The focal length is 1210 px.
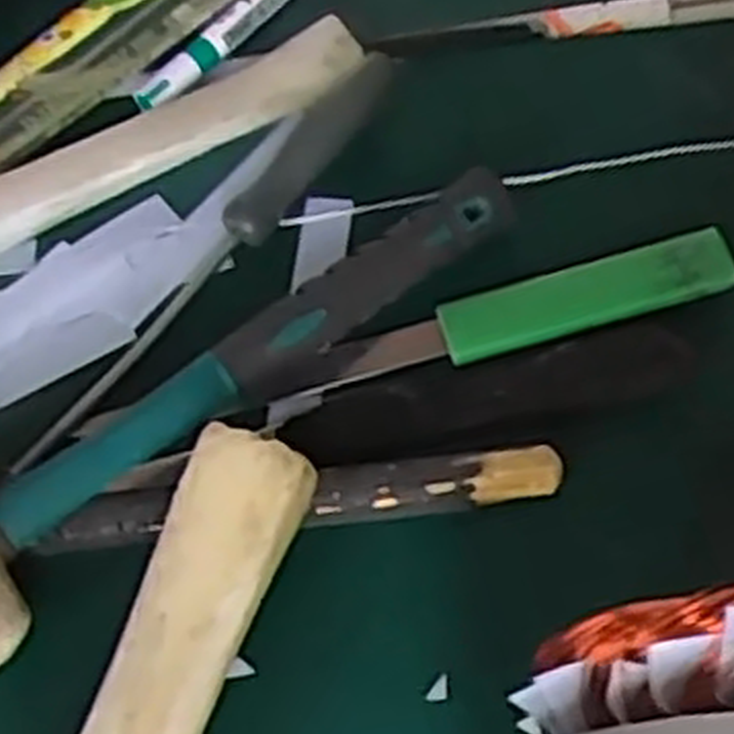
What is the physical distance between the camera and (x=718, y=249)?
0.47m

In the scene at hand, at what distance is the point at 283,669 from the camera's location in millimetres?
427

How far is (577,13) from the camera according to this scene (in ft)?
1.82

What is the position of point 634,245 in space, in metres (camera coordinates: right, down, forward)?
(0.109, -0.050, 0.491)

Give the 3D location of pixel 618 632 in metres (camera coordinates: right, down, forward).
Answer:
(0.064, 0.067, 0.309)

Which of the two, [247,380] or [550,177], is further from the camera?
[550,177]

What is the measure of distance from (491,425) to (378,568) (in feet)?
0.23

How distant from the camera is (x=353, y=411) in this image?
466 mm

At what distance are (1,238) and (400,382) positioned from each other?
183mm

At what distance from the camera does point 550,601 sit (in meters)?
0.43

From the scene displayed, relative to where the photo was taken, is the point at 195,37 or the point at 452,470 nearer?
the point at 452,470

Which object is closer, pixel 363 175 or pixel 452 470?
pixel 452 470

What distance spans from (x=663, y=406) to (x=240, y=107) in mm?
219

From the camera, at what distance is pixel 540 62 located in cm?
54.0

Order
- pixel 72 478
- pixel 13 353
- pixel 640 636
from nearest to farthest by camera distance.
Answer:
pixel 640 636 < pixel 72 478 < pixel 13 353

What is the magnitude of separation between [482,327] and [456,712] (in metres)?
0.15

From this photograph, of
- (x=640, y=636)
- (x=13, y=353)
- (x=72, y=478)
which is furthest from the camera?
(x=13, y=353)

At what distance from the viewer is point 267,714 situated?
1.378ft

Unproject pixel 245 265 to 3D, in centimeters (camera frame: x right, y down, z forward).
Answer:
(-5.1, -4.2, 50.5)

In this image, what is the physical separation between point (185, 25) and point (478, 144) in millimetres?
146

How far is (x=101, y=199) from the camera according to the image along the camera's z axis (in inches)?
20.36

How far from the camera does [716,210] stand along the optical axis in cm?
49.6

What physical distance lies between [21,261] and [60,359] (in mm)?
48
